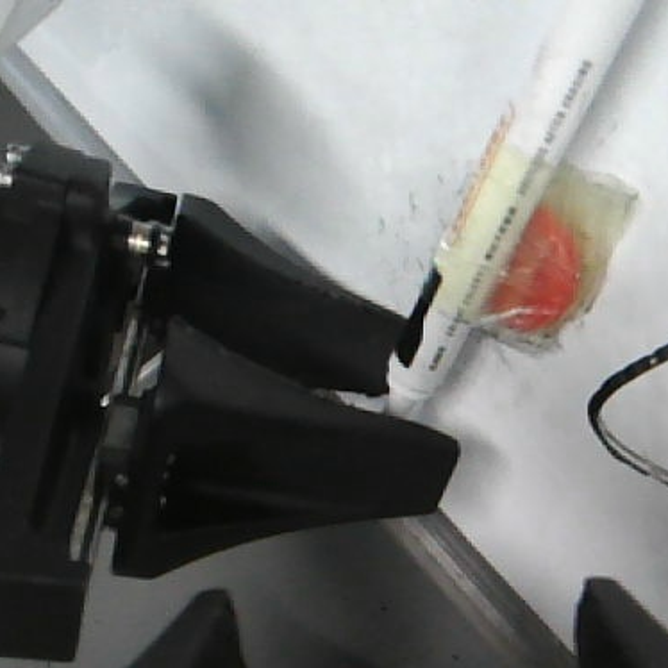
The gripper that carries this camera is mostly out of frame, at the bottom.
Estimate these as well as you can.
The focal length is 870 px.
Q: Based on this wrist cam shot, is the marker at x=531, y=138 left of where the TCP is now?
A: Nope.
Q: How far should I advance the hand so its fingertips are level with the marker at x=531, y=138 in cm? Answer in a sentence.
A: The approach depth from the fingertips to the marker at x=531, y=138 is about 10.0 centimetres.
